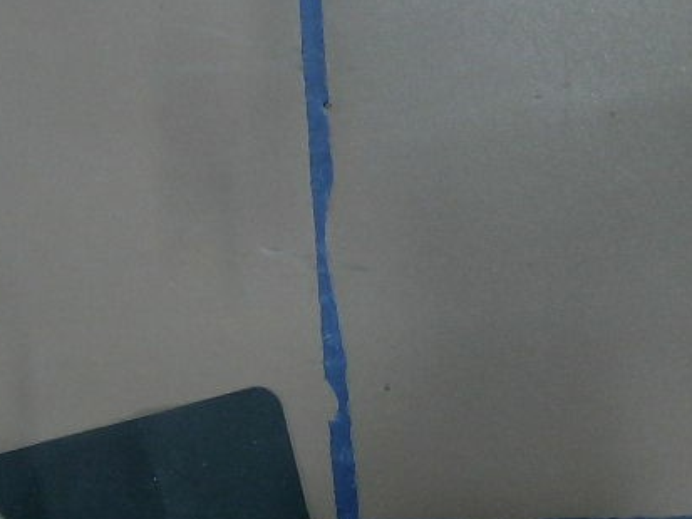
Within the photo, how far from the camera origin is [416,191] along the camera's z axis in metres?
0.321

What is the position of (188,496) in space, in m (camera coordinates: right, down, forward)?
(-0.068, 0.102, 0.330)

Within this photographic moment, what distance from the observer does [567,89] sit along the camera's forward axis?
12.25 inches

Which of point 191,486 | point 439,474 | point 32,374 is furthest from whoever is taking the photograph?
point 32,374

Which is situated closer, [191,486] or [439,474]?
[439,474]

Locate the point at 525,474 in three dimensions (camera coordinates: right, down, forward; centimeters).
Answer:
(6.9, 8.3, 30.3)

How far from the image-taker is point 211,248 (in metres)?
0.339

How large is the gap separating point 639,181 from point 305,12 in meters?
0.155

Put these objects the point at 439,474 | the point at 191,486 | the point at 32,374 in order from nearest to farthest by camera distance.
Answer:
the point at 439,474 < the point at 191,486 < the point at 32,374

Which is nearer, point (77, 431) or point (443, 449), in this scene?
point (443, 449)

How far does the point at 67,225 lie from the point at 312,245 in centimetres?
11.9

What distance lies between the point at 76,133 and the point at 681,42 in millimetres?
262

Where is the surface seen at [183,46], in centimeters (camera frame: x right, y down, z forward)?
(-7.4, -9.7, 35.0)

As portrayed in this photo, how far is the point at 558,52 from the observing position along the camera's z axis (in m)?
0.313

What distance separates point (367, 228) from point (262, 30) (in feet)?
0.332

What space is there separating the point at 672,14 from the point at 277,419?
224 mm

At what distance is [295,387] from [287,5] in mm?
166

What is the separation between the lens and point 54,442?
0.347m

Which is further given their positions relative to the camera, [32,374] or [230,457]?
[32,374]

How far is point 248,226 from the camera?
336 millimetres

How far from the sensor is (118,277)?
1.142ft

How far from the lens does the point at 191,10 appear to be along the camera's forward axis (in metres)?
0.350

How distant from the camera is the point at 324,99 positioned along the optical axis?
333 mm
